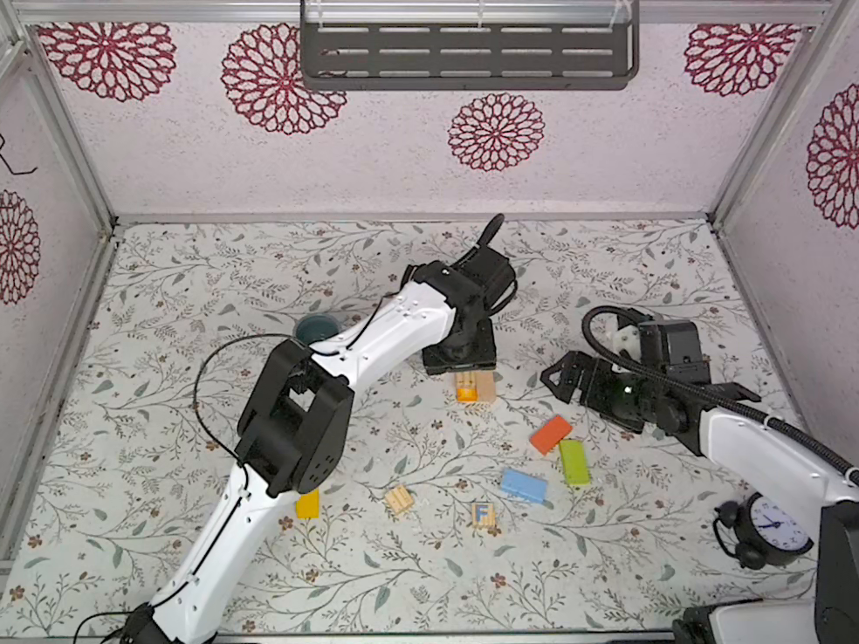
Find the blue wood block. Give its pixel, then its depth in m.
(514, 483), 0.902 m
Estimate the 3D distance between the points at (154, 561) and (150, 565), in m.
0.007
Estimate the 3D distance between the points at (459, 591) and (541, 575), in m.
0.108
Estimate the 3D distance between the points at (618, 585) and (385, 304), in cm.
48.2
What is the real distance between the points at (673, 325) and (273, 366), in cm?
43.5
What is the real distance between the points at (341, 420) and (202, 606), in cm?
23.9
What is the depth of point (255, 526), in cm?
62.5
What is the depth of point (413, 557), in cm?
84.7
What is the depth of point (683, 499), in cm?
89.9
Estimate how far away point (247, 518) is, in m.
0.628
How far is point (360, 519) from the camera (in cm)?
87.8
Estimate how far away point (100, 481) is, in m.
0.911
